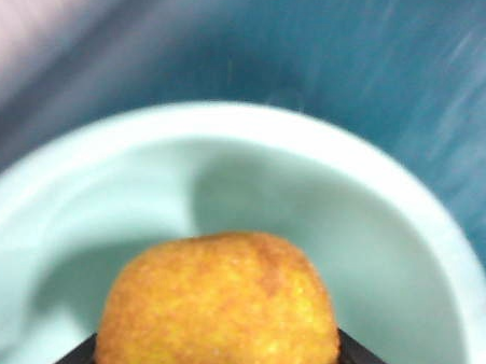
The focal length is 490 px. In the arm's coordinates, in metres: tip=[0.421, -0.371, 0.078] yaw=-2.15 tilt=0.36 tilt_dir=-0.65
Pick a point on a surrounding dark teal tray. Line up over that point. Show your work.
Surrounding dark teal tray: pixel (469, 88)
Going straight down, the gripper lands at: (222, 345)
Error right in the picture ≈ 0.083 m
Error up in the picture ≈ 0.074 m
Picture right, in the arm's axes = (cos(yaw), sin(yaw)) = (cos(-2.15), sin(-2.15)) = (-0.547, -0.837)
Picture up, in the arm's axes = (-sin(yaw), cos(yaw)) = (0.837, -0.547)
Move = error right × picture right + error up × picture up = 0.083 × (-0.547, -0.837) + 0.074 × (0.837, -0.547) = (0.017, -0.110) m
Goal = tip + move = (0.421, -0.371) + (0.017, -0.110) = (0.438, -0.481) m
Length of the move = √(0.017² + (-0.110)²) = 0.111 m
Lined up already (within 0.02 m)? 0.111 ≥ 0.02, so no
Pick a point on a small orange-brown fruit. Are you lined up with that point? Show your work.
Small orange-brown fruit: pixel (220, 362)
Going straight down, the gripper lands at: (222, 345)
Error right in the picture ≈ -0.001 m
Error up in the picture ≈ 0.003 m
Picture right, in the arm's axes = (cos(yaw), sin(yaw)) = (cos(-2.15), sin(-2.15)) = (-0.547, -0.837)
Picture up, in the arm's axes = (-sin(yaw), cos(yaw)) = (0.837, -0.547)
Move = error right × picture right + error up × picture up = -0.001 × (-0.547, -0.837) + 0.003 × (0.837, -0.547) = (0.003, -0.001) m
Goal = tip + move = (0.421, -0.371) + (0.003, -0.001) = (0.424, -0.372) m
Length of the move = √(0.003² + (-0.001)²) = 0.003 m
Lined up (within 0.02 m)? 0.003 < 0.02, so yes
